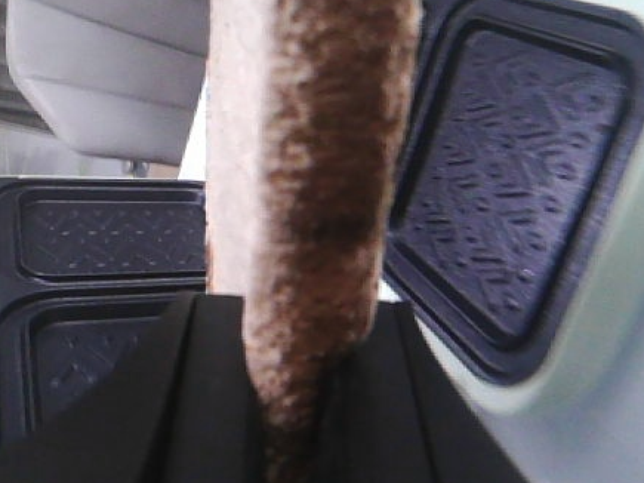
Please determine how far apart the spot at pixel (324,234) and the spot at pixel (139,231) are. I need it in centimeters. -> Roughly 33.7 centimeters.
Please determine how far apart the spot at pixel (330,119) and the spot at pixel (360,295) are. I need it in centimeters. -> Roughly 2.4 centimeters.
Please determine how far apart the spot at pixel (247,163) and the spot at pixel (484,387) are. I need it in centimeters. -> Roughly 21.5 centimeters.
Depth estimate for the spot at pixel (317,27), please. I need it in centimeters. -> Depth: 6.8 centimeters.
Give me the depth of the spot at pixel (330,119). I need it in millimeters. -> Its depth is about 73 millimeters.
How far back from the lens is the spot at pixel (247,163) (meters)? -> It's about 0.083 meters away.
